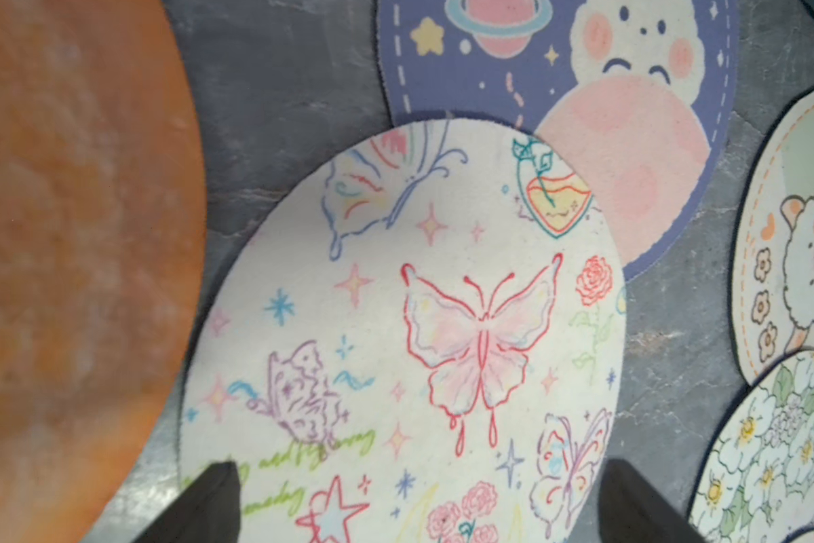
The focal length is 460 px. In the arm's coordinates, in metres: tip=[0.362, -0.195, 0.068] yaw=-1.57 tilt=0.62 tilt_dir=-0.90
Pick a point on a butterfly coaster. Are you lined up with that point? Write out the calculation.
Butterfly coaster: at (406, 356)
Going straight down, the gripper lands at: (325, 392)
Gap right in the picture ≈ 0.028 m
Gap up in the picture ≈ 0.006 m
Picture right, in the arm's axes = (cos(yaw), sin(yaw)) = (cos(-1.57), sin(-1.57)) = (0.001, -1.000)
Picture up, in the arm's axes = (-sin(yaw), cos(yaw)) = (1.000, 0.001)
Move = gap right · picture right + gap up · picture up = 0.028 · (0.001, -1.000) + 0.006 · (1.000, 0.001) = (0.006, -0.028) m
Goal = tip + move = (0.362, -0.195) + (0.006, -0.028) = (0.368, -0.223) m
Length of the move = √(0.006² + (-0.028)²) = 0.029 m
Lined up (within 0.02 m)? 0.029 ≥ 0.02, so no
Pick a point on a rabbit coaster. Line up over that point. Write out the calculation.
Rabbit coaster: at (562, 5)
Going straight down, the gripper lands at: (325, 392)
Gap right in the picture ≈ 0.086 m
Gap up in the picture ≈ 0.117 m
Picture right, in the arm's axes = (cos(yaw), sin(yaw)) = (cos(-1.57), sin(-1.57)) = (0.001, -1.000)
Picture up, in the arm's axes = (-sin(yaw), cos(yaw)) = (1.000, 0.001)
Move = gap right · picture right + gap up · picture up = 0.086 · (0.001, -1.000) + 0.117 · (1.000, 0.001) = (0.117, -0.086) m
Goal = tip + move = (0.362, -0.195) + (0.117, -0.086) = (0.479, -0.281) m
Length of the move = √(0.117² + (-0.086)²) = 0.145 m
Lined up already (within 0.02 m)? 0.145 ≥ 0.02, so no
